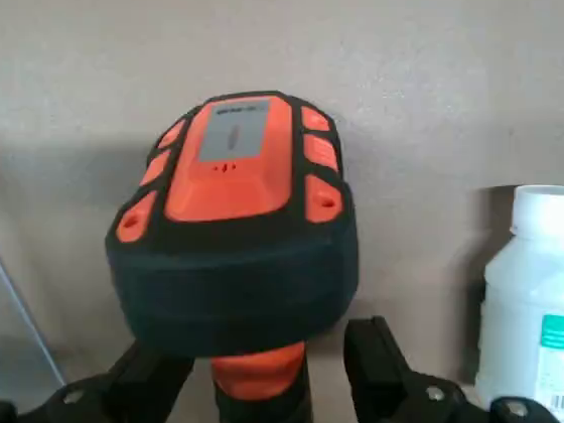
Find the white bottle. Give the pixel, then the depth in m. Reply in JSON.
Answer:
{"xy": [546, 314], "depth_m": 0.146}

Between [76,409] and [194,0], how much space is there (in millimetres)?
152

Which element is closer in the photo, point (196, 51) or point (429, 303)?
point (196, 51)

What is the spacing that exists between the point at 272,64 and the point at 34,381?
0.196 metres

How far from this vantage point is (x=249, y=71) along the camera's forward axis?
0.167m

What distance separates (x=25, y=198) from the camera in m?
0.182

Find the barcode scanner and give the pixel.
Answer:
(233, 187)

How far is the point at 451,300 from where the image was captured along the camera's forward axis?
0.189 m

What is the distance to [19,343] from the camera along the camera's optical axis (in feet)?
0.649

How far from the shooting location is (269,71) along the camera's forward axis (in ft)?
0.549

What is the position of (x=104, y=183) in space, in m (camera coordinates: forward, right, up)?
(0.180, -0.081, 0.013)

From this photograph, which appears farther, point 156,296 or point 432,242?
point 432,242

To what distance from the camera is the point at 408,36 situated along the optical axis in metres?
0.163

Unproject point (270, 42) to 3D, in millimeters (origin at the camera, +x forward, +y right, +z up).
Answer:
(165, -5, 72)

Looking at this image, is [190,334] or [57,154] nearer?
[190,334]

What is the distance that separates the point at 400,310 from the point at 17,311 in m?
0.188

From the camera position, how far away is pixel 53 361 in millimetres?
199

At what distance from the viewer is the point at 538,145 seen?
172 millimetres

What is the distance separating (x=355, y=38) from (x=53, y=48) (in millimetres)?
129
